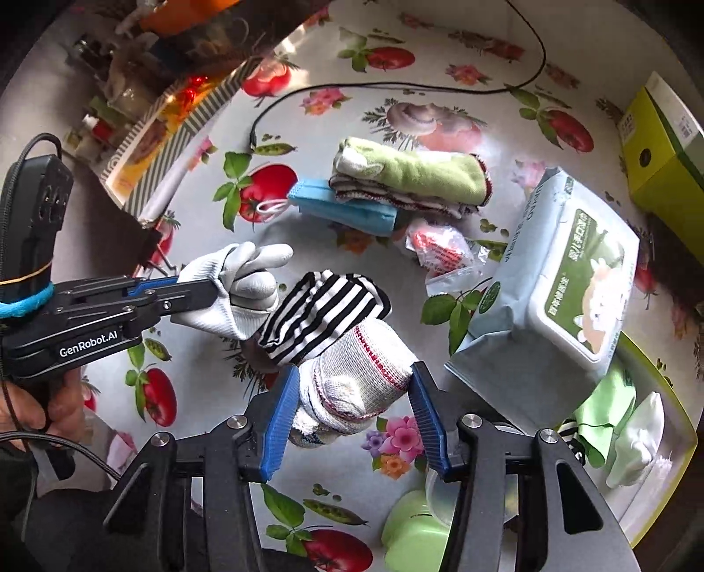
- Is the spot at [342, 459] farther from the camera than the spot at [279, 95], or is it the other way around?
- The spot at [279, 95]
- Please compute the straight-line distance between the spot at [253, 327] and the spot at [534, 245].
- 193 mm
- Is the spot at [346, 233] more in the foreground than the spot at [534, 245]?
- No
